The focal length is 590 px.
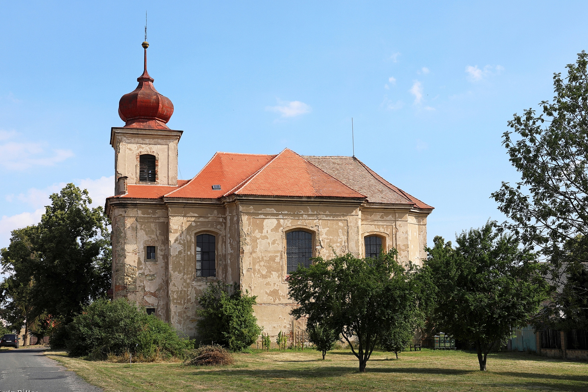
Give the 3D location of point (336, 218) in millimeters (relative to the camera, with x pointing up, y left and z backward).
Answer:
(-1155, -2174, -30768)

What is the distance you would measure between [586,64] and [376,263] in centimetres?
889

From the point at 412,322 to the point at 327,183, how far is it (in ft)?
42.2

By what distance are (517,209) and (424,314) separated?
15.0ft

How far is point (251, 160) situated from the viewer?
3529 cm

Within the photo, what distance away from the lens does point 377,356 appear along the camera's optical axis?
2645 centimetres

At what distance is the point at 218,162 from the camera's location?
114 feet

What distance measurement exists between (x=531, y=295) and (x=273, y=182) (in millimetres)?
15188

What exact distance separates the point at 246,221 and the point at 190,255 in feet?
12.0

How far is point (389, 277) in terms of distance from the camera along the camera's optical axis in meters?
19.6

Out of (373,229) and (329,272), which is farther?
(373,229)

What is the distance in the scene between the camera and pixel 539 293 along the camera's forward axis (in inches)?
774

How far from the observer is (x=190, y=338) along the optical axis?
29.7 m

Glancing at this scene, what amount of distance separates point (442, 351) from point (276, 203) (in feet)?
37.7

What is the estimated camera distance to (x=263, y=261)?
29.7 metres

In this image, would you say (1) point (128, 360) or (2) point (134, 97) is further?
(2) point (134, 97)

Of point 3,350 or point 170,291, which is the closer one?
point 170,291

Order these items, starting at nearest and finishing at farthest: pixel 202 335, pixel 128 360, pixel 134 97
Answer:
pixel 128 360
pixel 202 335
pixel 134 97

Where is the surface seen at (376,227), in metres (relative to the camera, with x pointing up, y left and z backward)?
(-1.73, -4.51, -32.62)

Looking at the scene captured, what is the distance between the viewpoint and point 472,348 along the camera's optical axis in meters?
32.7

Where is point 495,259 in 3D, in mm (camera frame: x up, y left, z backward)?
(-2126, -6745, -19979)

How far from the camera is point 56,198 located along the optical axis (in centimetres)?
4029

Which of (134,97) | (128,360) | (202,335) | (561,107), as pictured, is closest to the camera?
(561,107)
